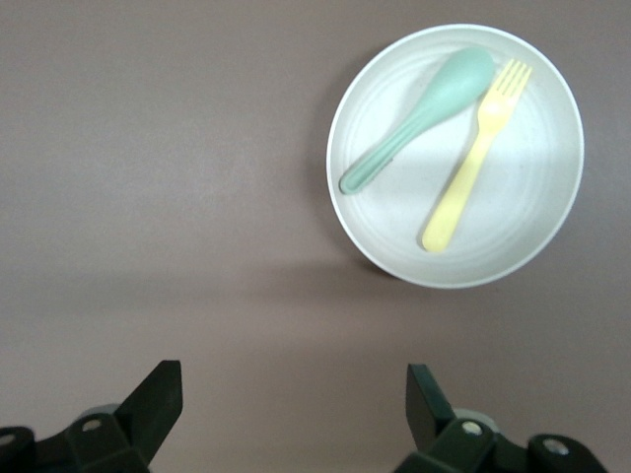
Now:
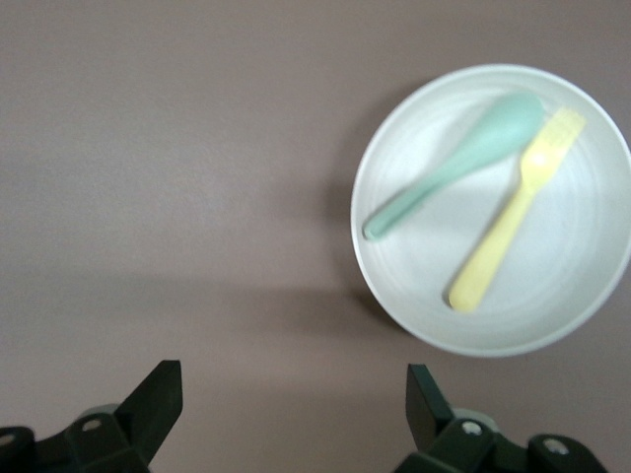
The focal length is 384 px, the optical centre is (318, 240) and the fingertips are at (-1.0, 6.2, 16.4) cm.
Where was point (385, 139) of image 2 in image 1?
[352, 100]
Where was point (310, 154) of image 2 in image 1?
[287, 120]
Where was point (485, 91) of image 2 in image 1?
[440, 49]
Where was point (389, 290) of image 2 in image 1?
[368, 239]
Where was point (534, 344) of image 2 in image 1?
[501, 274]
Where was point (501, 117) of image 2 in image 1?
[456, 73]
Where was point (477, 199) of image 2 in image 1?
[441, 150]
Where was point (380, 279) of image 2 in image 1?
[359, 229]
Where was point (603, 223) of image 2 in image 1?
[555, 162]
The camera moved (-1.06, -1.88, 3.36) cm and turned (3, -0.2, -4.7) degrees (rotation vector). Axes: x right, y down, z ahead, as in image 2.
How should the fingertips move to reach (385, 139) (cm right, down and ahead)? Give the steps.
Same point in image 1: (352, 100)
Lens distortion: small
Without the rotation = (352, 100) rotated by (-3, 0.2, 4.7) degrees = (363, 126)
Shift in x = 363 − 385 = -22 px
Pixels from centre = 363 − 318 = 45 px
Depth = (focal length × move right − pixels from centre × move ahead) / shift = (384 × (-1.06) − 45 × 3.36) / (-22) = (-407.04 − 151.2) / (-22) = -558.24 / (-22) = 25.4 cm
Right of the camera = (x − centre x) × depth / focal length = (385 − 318) × 25.4 / 384 = 4.4 cm
Down from the camera = (y − centre y) × depth / focal length = (139 − 240) × 25.4 / 384 = -6.7 cm
From the fingertips = (right, down, depth) − fingertips = (4.4, -6.7, 25.4) − (-1.0, 6.2, 16.4) = (5.4, -12.9, 9.0) cm
Is that point where the fingertips would close? no
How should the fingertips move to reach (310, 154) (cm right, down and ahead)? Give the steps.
Same point in image 1: (287, 120)
Lens distortion: small
Without the rotation = (287, 120) rotated by (-3, 0.2, 4.7) degrees = (298, 140)
Shift in y = 140 − 154 = -14 px
Pixels from centre = 140 − 240 = -100 px
Depth = (focal length × move down − pixels from centre × move ahead) / shift = (384 × (-1.88) − (-100) × 3.36) / (-14) = (-721.92 − (-336)) / (-14) = -385.92 / (-14) = 27.6 cm
Right of the camera = (x − centre x) × depth / focal length = (310 − 318) × 27.6 / 384 = -0.6 cm
Down from the camera = (y − centre y) × depth / focal length = (154 − 240) × 27.6 / 384 = -6.2 cm
From the fingertips = (right, down, depth) − fingertips = (-0.6, -6.2, 27.6) − (-1.0, 6.2, 16.4) = (0.4, -12.4, 11.2) cm
Is that point where the fingertips would close? no
